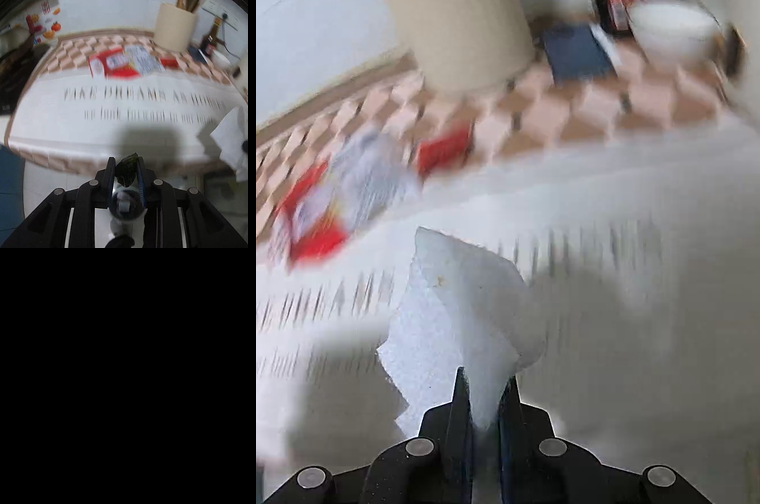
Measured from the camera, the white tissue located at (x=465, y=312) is 11.7 centimetres away.
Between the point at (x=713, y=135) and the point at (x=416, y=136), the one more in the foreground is the point at (x=713, y=135).
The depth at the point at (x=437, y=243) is 13.3 centimetres.
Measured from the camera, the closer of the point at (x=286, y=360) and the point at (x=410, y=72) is the point at (x=286, y=360).
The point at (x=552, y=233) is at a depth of 27.6 centimetres.
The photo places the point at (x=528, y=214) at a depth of 29.2 centimetres.
